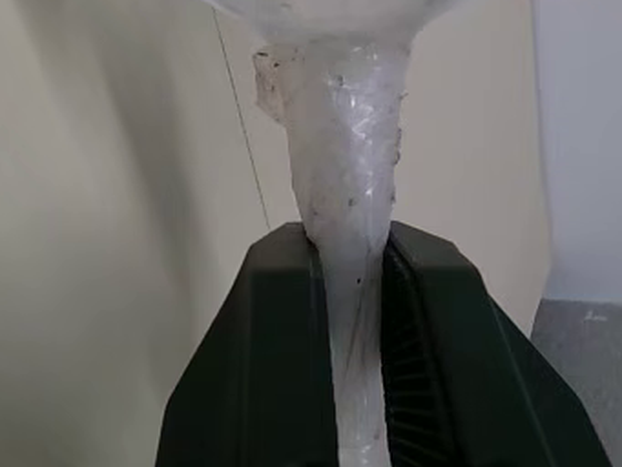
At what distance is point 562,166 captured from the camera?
1.951 ft

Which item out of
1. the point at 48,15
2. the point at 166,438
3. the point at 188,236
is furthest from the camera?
the point at 188,236

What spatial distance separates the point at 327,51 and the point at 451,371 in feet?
0.121

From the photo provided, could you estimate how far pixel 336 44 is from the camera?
0.264 feet

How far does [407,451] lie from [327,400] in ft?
0.051

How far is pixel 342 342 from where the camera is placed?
3.58 inches

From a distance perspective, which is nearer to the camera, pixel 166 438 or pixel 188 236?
pixel 166 438

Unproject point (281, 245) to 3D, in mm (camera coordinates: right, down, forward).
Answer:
(-4, 1, 86)

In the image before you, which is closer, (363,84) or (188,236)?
(363,84)

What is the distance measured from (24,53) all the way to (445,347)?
71mm

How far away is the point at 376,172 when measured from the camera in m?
0.084

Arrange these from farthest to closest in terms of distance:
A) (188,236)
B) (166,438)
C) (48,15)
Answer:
(188,236), (48,15), (166,438)

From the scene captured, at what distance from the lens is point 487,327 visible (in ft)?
0.238

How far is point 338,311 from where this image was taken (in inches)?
3.53

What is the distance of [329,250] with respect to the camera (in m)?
0.087

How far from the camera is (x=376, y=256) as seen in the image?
8.7cm

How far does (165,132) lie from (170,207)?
0.53 inches

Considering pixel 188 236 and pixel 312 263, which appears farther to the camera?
pixel 188 236

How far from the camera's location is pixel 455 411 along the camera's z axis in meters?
0.064

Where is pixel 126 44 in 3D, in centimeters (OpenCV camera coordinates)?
(-3.1, -3.1, 11.6)

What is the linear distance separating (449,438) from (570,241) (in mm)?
602

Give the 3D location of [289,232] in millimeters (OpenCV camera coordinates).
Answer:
(-3, 0, 91)

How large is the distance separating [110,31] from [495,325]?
77 mm
